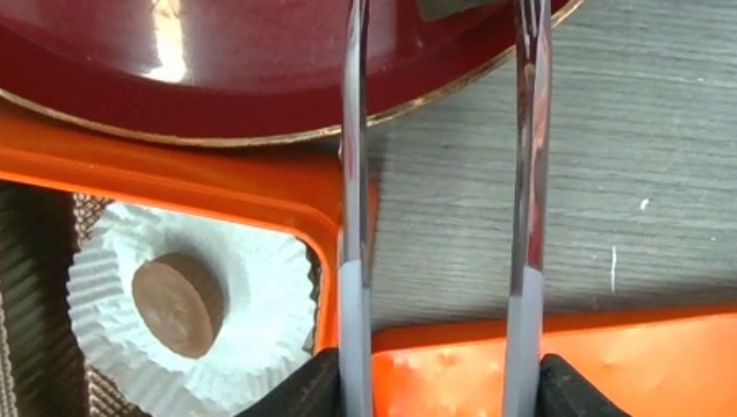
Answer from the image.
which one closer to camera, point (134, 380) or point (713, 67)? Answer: Point (713, 67).
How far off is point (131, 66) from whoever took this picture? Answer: Approximately 9.3 inches.
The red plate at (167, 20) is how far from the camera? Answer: Approximately 9.0 inches.
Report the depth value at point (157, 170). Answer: Approximately 7.9 inches.
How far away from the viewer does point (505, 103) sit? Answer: Approximately 8.7 inches.
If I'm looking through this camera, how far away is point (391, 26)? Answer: Approximately 8.4 inches.
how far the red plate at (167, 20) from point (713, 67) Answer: Approximately 6.5 inches.
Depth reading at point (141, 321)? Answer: Approximately 10.1 inches.
